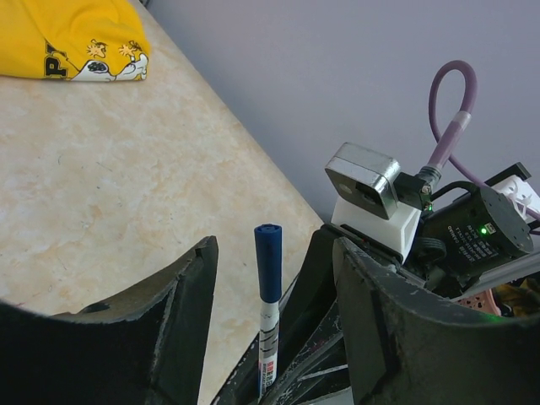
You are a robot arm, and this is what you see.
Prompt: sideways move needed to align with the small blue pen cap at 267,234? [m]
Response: 0.004 left

